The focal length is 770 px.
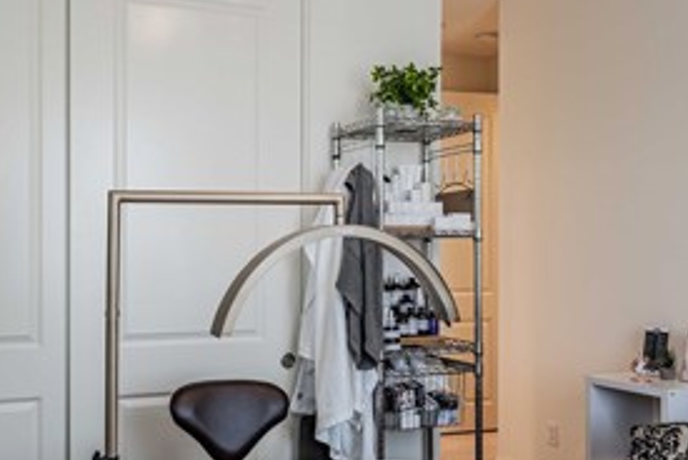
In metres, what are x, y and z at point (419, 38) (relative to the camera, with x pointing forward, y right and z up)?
(3.50, 0.31, 0.84)

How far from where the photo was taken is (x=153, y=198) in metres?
1.91

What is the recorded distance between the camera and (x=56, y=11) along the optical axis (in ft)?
9.15

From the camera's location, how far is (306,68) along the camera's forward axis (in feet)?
10.7

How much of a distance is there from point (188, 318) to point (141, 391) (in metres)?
0.34

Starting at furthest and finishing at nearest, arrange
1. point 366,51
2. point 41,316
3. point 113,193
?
1. point 366,51
2. point 41,316
3. point 113,193

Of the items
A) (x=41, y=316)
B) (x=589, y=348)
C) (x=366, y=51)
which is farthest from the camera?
(x=589, y=348)

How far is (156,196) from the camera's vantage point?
190 cm

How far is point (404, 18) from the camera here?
3.47m

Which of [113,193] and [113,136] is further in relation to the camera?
[113,136]

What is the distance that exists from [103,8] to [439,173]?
1.71m

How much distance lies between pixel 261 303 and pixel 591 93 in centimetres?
209

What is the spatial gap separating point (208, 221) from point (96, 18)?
0.88 m

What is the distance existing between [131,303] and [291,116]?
1.02 meters

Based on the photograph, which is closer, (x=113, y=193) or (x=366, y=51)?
(x=113, y=193)

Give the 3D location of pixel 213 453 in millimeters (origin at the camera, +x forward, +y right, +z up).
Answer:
(2307, -404, -685)

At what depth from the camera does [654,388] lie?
130 inches

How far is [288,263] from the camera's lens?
10.5 ft

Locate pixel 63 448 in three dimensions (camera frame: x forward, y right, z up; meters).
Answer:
(2.72, -1.04, -0.81)

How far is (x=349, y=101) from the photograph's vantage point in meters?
3.34

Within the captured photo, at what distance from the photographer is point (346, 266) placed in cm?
290

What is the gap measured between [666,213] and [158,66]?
7.75 feet

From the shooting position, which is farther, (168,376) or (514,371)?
(514,371)
